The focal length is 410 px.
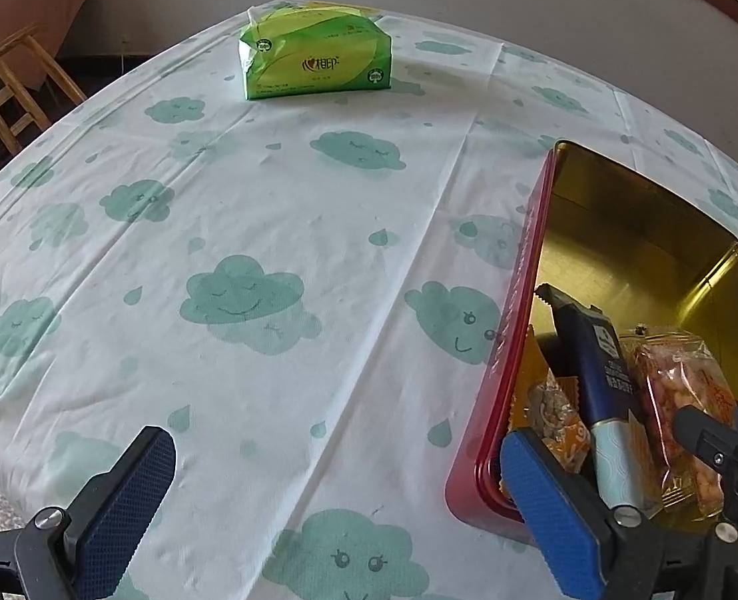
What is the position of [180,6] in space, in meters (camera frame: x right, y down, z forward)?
(-0.737, -1.214, 1.230)

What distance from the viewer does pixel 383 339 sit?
20.5cm

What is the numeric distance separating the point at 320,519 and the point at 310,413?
0.05 meters

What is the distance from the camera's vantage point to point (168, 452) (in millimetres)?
95

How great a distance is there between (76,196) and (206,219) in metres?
0.13

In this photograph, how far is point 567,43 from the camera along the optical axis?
0.90 m

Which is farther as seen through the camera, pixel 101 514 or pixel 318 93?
pixel 318 93

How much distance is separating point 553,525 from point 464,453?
3.22 inches

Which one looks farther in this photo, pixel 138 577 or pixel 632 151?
pixel 632 151

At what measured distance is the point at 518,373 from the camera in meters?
0.14

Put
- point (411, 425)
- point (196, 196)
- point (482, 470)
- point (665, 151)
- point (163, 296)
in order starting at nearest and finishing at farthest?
point (482, 470), point (411, 425), point (163, 296), point (196, 196), point (665, 151)

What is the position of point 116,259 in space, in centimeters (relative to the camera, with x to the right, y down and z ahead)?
(-15.8, -2.7, 22.3)

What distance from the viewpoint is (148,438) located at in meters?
0.09

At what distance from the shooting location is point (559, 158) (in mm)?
245

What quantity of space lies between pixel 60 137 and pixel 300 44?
0.848 feet

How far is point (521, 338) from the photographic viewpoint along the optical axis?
0.497 ft

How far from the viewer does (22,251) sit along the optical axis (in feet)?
0.73
